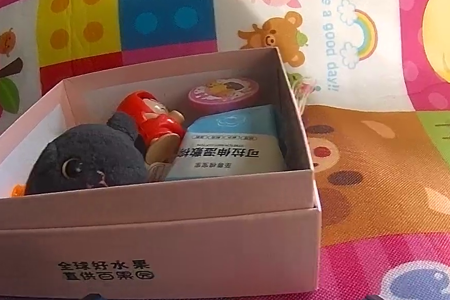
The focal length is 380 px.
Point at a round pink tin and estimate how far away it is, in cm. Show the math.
Pixel: (223, 93)
Edge pixels: (190, 101), (259, 86)
Size in the image = √((259 − 190)² + (101 − 86)²) = 71 px
Real size ≈ 5.5 cm
Distance from the camera = focal length × real size ÷ size in the image = 380 × 5.5 ÷ 71 = 29.4 cm
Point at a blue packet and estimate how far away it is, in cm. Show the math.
Pixel: (231, 146)
Edge pixels: (180, 147), (277, 138)
Size in the image = √((277 − 180)² + (147 − 138)²) = 97 px
Real size ≈ 5.6 cm
Distance from the camera = focal length × real size ÷ size in the image = 380 × 5.6 ÷ 97 = 21.9 cm
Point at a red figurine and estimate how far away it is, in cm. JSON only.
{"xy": [152, 121], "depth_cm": 26.1}
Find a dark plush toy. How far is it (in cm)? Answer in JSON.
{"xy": [87, 167], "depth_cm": 16.5}
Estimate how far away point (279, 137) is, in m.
0.22
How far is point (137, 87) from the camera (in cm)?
31.5
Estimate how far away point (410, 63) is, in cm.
37.2
